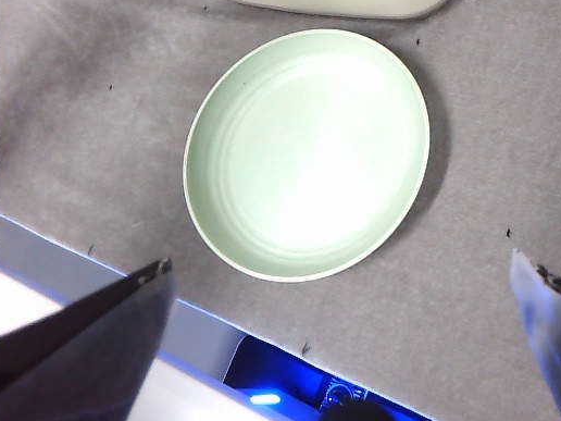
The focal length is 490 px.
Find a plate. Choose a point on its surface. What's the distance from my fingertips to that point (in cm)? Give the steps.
Where the fingertips would meet: at (348, 271), depth ≈ 13.4 cm
Plate: at (304, 161), depth ≈ 38.3 cm
Ahead = object depth - fingertip depth = 38.3 - 13.4 = 24.9 cm
Right of the fingertips ≈ -3.4 cm
Down from the fingertips ≈ -3.8 cm
Total distance = √(ahead² + right² + down²) = √(24.9² + (-3.4)² + (-3.8)²) = 25.4 cm
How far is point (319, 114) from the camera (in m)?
0.389
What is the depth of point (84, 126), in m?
0.469
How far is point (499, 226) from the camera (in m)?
0.330
